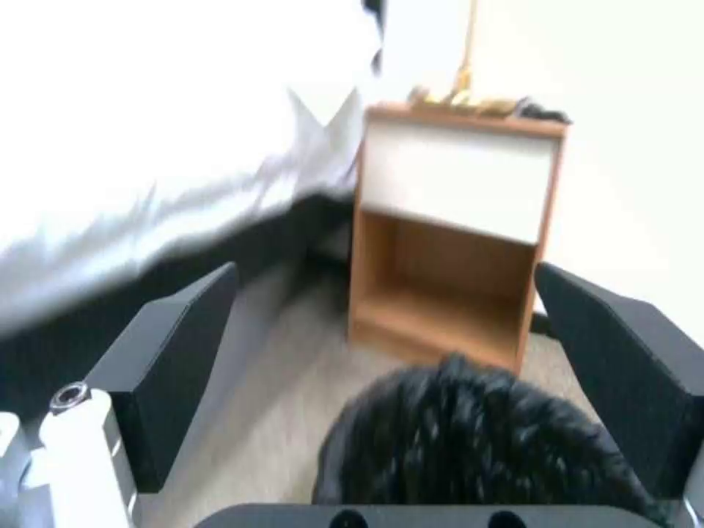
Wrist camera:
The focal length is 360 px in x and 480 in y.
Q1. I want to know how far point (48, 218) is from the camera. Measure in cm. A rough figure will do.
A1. The depth is 28 centimeters.

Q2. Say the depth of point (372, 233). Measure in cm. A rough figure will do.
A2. That's 90 centimeters.

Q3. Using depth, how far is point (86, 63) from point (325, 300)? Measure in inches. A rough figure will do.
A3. Best guess: 32 inches.

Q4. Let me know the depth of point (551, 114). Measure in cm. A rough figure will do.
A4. 82 centimeters, roughly.

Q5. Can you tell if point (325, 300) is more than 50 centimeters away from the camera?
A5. Yes.

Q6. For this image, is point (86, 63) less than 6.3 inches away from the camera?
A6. No.

